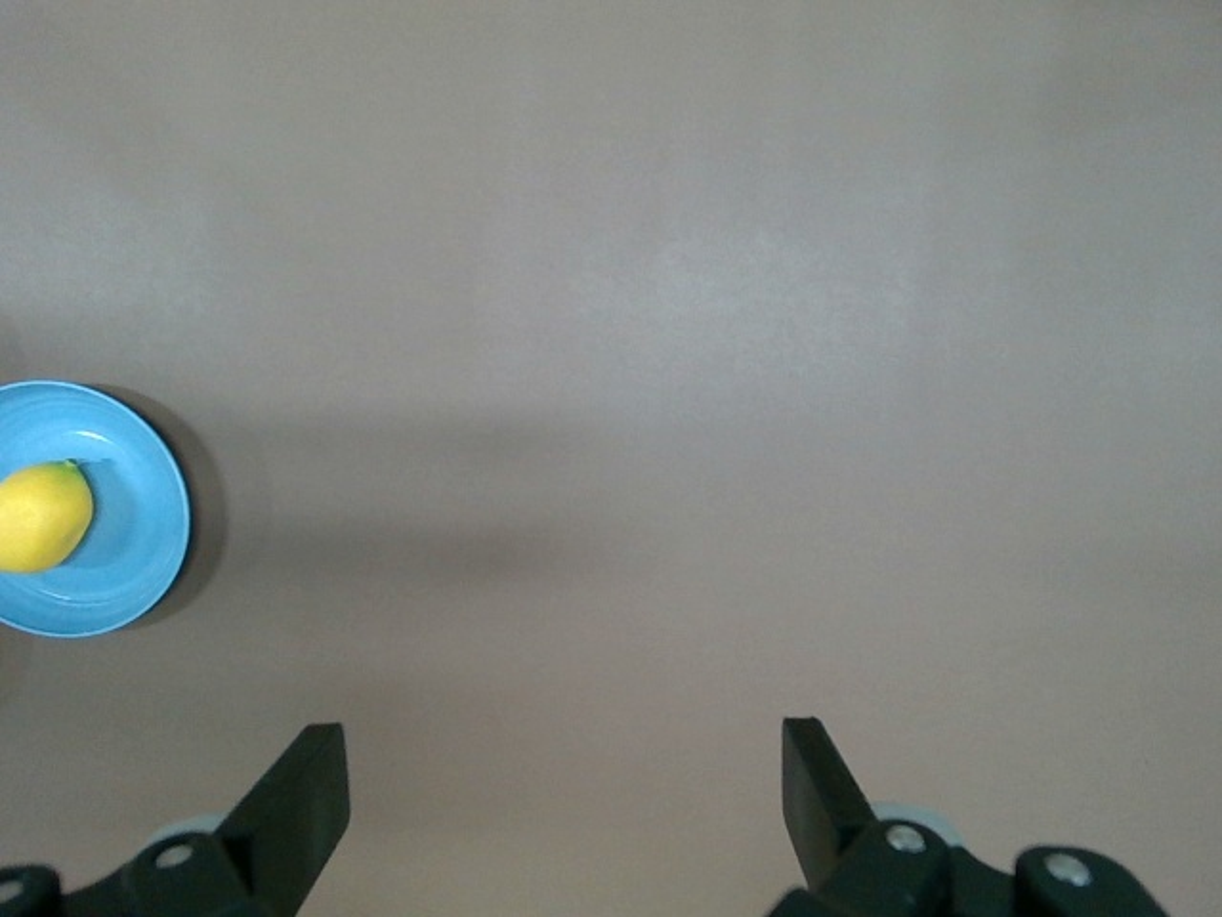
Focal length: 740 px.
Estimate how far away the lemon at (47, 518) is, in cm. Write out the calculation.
Real span ≈ 7.8 cm
Edges: (47, 463), (47, 570)
Span in the image = 570 − 463 = 107 px
Distance = focal length × real span / span in the image = 740 × 7.8 / 107 = 53.9 cm
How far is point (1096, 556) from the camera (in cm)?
58.9
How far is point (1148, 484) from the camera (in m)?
0.581
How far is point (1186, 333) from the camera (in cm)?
56.4
